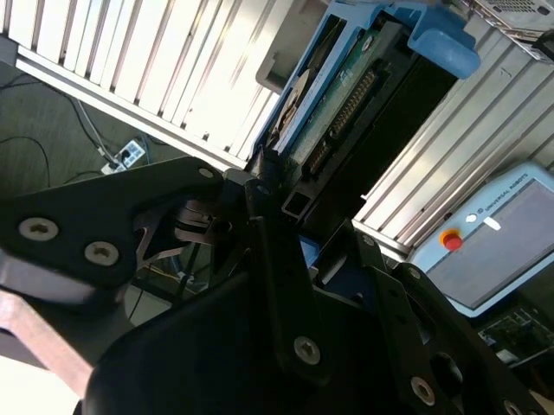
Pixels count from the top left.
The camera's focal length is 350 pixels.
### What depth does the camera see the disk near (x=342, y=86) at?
123 mm

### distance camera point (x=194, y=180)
104 mm

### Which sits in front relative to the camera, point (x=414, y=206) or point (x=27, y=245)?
point (x=27, y=245)

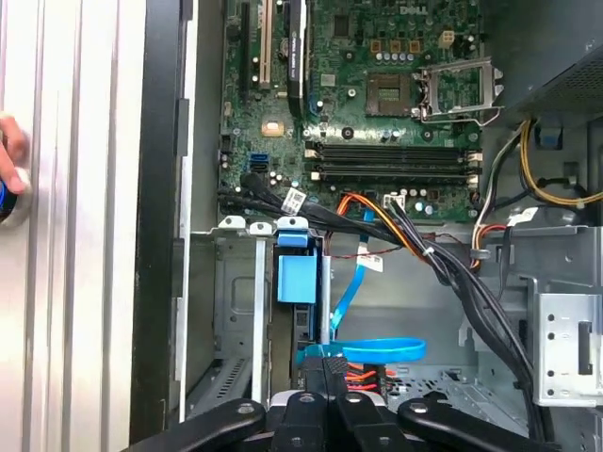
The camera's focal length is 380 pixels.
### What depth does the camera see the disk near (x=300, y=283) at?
209 mm

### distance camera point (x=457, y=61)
350 mm

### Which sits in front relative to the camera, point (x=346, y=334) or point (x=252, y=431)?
point (x=252, y=431)

